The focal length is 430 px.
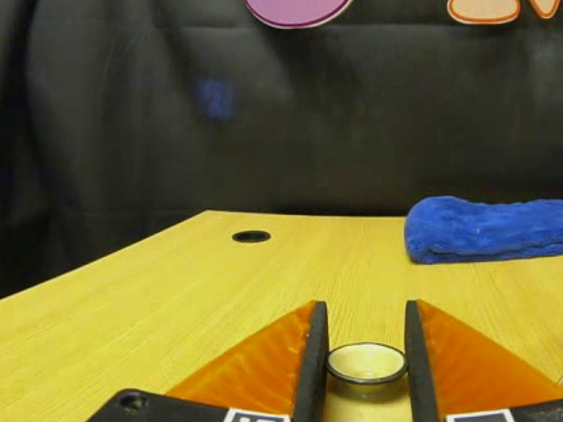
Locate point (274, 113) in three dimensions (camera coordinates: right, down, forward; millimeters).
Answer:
(-13, -184, 686)

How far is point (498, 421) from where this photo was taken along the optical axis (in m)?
0.074

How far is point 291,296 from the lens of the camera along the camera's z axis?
0.415m

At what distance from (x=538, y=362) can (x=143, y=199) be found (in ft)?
2.175

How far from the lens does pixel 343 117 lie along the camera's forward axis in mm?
655

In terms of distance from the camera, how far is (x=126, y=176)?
696 mm

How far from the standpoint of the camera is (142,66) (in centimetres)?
67.2

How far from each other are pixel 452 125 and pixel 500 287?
1.111ft

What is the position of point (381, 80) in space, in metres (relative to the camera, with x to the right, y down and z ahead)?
(0.154, -0.231, 0.612)

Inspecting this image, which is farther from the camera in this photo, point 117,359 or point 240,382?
point 117,359

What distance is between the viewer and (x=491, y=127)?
589mm

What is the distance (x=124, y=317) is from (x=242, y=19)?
1.846 feet

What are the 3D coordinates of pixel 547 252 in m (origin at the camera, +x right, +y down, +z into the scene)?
(0.314, 0.074, 0.437)

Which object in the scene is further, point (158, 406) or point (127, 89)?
point (127, 89)

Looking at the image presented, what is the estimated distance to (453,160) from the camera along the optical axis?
0.630m

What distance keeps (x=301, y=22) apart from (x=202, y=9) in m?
0.187

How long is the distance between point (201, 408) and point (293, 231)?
57.2cm

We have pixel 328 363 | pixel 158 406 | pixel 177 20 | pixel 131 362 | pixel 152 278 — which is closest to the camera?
pixel 158 406

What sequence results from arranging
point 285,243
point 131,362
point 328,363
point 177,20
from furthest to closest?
point 177,20 → point 285,243 → point 131,362 → point 328,363

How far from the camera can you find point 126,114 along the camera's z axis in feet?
2.205

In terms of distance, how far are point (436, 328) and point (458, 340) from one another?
0.037 ft

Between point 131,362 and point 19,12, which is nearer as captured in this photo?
point 131,362

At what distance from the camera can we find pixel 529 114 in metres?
0.561
